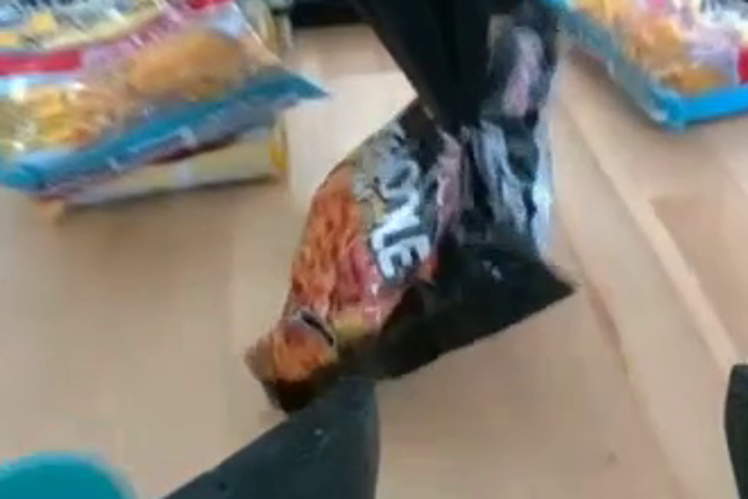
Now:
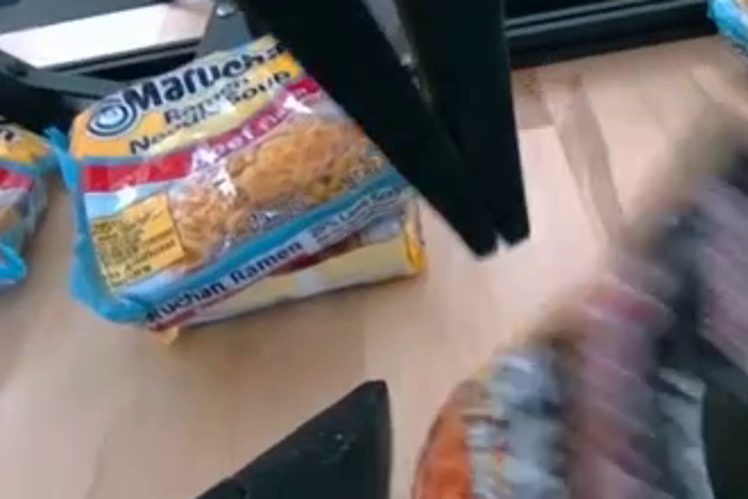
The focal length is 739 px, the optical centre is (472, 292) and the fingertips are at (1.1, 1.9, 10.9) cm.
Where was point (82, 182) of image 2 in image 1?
out of view
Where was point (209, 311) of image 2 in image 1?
[92, 192]
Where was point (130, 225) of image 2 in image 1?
[22, 106]
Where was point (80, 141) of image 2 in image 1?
out of view
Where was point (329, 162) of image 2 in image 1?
[212, 68]
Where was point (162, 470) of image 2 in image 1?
[44, 324]
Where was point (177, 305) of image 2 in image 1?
[65, 178]
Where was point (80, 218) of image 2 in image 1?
out of view
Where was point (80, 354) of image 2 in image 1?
out of view
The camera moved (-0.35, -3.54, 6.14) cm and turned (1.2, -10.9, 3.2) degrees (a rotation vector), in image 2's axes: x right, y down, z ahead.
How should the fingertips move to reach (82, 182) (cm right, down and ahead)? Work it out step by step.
In image 1: out of view, so can't triangulate
Depth ~ 27.8 cm
Right of the camera = (x - centre x) * depth / focal length = (82 - 472) * 27.8 / 739 = -14.7 cm
Down from the camera = (y - centre y) * depth / focal length = (182 - 292) * 27.8 / 739 = -4.1 cm
Offset = (right, down, depth) - fingertips = (-14.7, -4.1, 27.8) - (1.1, 1.9, 10.9) = (-15.8, -6.0, 16.9) cm
Would the fingertips close on that exact spot? no
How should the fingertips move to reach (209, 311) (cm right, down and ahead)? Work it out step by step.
In image 1: (92, 192)
Lens distortion: small
Corrected for the turn = (92, 192) rotated by (-1.2, 10.9, -3.2) degrees = (252, 231)
Parallax in y = 231 - 311 = -80 px
Pixels from centre = 231 - 292 = -61 px
Depth = (focal length * move down - pixels from centre * move ahead) / parallax = (739 * (-3.54) - (-61) * 6.14) / (-80) = (-2616.06 - (-374.54)) / (-80) = -2241.52 / (-80) = 28.0 cm
Right of the camera = (x - centre x) * depth / focal length = (209 - 472) * 28.0 / 739 = -10.0 cm
Down from the camera = (y - centre y) * depth / focal length = (311 - 292) * 28.0 / 739 = 0.7 cm
Offset = (right, down, depth) - fingertips = (-10.0, 0.7, 28.0) - (1.1, 1.9, 10.9) = (-11.1, -1.2, 17.1) cm
Would the fingertips close on that exact spot? no
